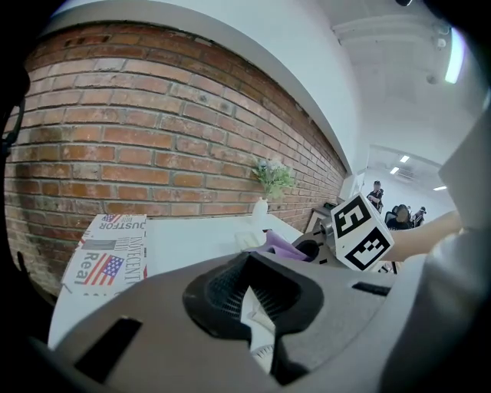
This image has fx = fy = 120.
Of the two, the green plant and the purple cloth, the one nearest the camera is the purple cloth.
